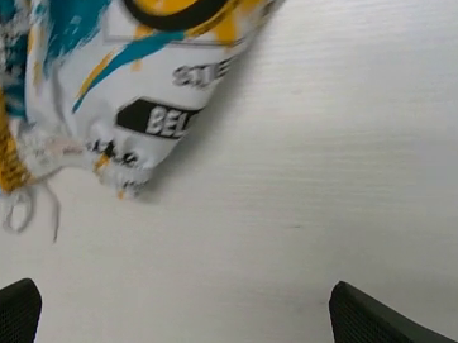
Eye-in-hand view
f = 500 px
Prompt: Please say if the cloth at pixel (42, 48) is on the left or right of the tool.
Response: Left

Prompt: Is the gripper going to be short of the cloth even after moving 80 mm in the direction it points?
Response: Yes

